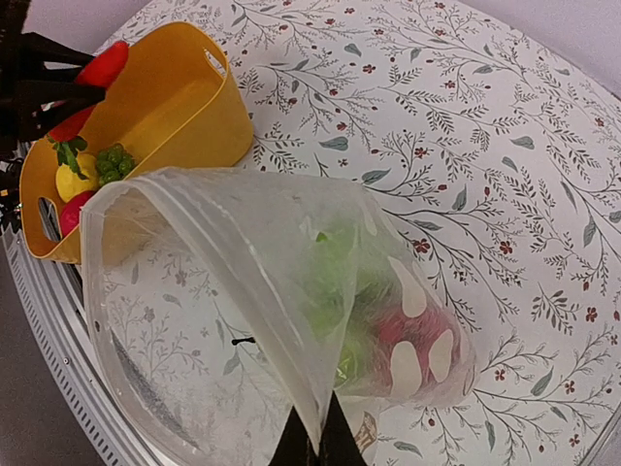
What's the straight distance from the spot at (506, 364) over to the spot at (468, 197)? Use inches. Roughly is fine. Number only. 7
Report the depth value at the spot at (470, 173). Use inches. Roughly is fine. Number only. 13
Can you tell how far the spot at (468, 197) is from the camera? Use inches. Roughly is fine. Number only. 13
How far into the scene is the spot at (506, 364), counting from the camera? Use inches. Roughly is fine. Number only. 10
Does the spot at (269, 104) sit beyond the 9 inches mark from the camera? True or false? True.
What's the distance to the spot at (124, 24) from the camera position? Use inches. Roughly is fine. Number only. 23
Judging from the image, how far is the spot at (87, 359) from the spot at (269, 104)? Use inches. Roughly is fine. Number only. 17
